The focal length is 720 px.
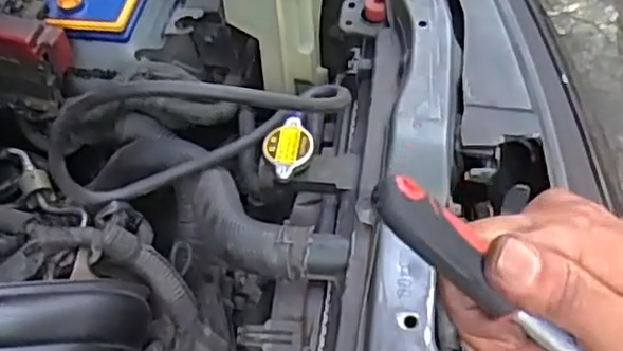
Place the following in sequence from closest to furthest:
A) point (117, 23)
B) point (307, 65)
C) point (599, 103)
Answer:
point (117, 23) < point (307, 65) < point (599, 103)

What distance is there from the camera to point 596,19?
5.499 feet

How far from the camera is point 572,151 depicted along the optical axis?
0.778m

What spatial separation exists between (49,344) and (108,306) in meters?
0.051

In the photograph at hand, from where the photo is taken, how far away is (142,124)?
0.746m

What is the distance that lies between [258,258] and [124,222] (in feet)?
0.420

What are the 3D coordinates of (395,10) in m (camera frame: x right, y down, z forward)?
(0.078, -0.155, 0.671)

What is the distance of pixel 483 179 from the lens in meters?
0.592

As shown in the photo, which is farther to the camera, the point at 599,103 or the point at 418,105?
the point at 599,103

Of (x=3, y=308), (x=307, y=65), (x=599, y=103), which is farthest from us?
(x=599, y=103)

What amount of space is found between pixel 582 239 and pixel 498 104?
37.7 cm

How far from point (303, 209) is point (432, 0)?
0.766 feet

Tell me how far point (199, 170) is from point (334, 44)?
0.397 metres

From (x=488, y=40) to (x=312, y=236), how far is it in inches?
9.49

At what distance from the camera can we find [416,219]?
0.746ft

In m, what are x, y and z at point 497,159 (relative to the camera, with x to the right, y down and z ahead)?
(0.152, -0.013, 0.584)

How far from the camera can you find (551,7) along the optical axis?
5.586 ft

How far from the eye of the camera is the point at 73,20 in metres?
0.667

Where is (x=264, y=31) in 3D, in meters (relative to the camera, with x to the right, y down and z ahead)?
(-0.046, -0.144, 0.722)

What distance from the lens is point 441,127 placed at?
1.931 ft

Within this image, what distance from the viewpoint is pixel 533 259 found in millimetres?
233

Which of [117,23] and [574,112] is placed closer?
[117,23]

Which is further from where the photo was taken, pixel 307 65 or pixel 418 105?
pixel 307 65
